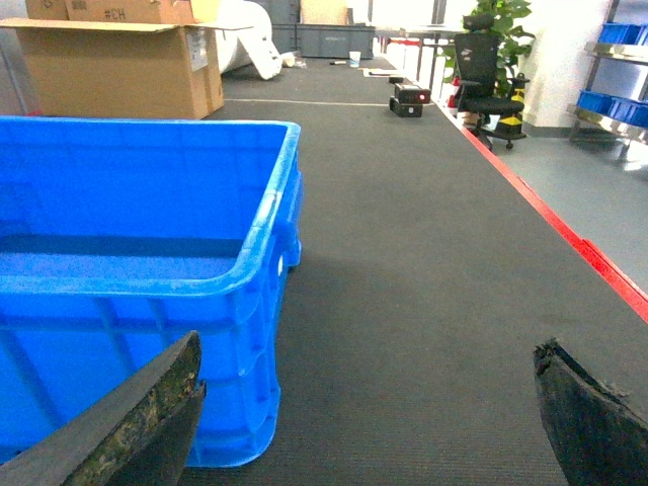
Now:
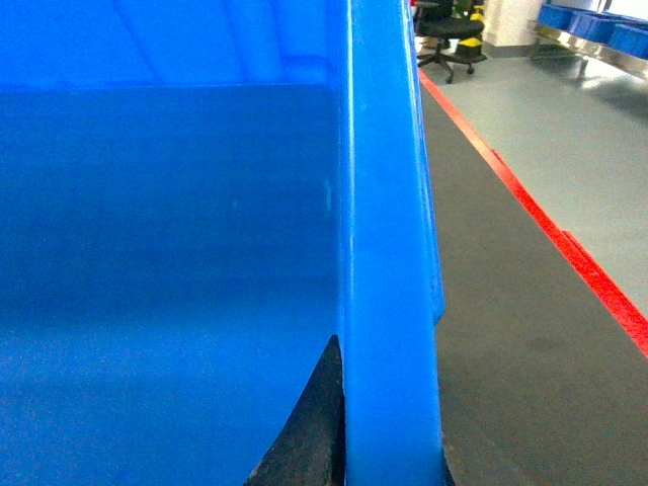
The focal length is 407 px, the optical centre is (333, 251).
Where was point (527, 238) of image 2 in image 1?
[546, 242]
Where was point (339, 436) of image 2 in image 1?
on the gripper
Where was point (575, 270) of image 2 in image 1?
[593, 268]
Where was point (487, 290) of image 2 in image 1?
[502, 275]
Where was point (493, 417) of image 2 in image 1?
[498, 368]
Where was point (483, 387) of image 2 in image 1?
[490, 344]
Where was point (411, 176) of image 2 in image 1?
moved
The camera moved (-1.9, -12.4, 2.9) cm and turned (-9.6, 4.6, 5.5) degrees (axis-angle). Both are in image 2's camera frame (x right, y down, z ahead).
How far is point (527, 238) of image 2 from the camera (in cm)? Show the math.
Match in image 1: (546, 242)
Lens distortion: small
With the camera's turn undone = (546, 242) rotated by (9.6, -4.6, -5.5) degrees = (505, 156)
Parallax in y = 156 - 238 = -82 px
Pixels from centre = 156 - 251 = -95 px
Depth = (focal length * move down - pixels from centre * move ahead) / parallax = (407 * (-12.4) - (-95) * 2.9) / (-82) = (-5046.8 - (-275.5)) / (-82) = -4771.3 / (-82) = 58.2 cm
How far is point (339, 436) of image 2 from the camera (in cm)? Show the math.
Match in image 1: it moves with the camera, so can't triangulate
Depth ~ 6.5 cm
